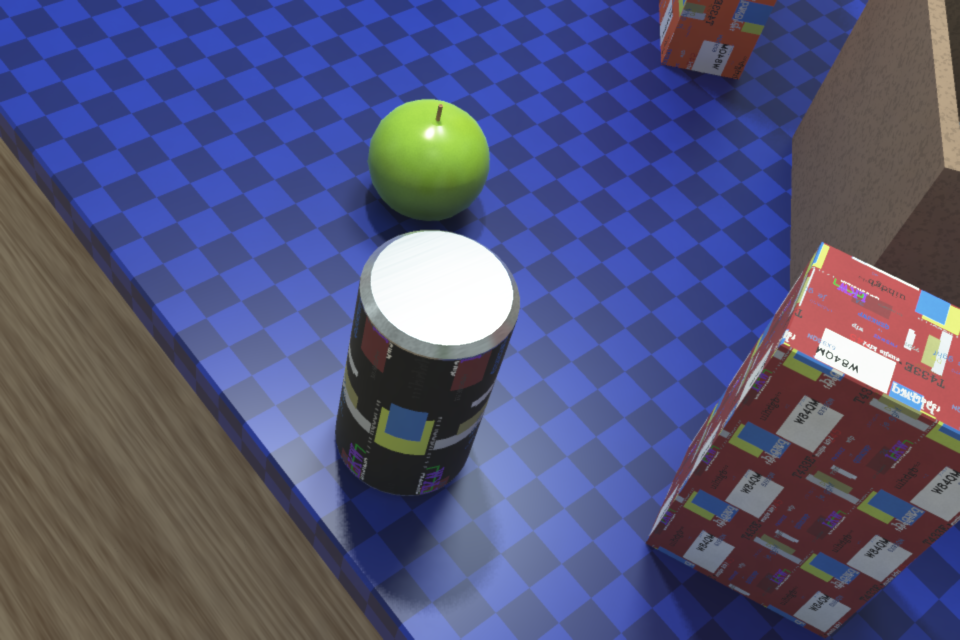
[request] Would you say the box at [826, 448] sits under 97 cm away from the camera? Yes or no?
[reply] Yes
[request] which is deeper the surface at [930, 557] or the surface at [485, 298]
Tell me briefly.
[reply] The surface at [930, 557].
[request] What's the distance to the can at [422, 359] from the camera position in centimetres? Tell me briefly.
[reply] 45.2 cm or so.
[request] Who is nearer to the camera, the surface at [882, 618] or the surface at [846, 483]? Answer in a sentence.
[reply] The surface at [846, 483] is nearer.
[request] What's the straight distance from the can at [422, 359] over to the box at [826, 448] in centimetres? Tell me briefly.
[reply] About 16.1 cm apart.
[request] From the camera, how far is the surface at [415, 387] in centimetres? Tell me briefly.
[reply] Looks like 46.8 cm.
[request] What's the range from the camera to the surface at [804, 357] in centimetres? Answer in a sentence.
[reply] The surface at [804, 357] sits about 42.2 cm away.
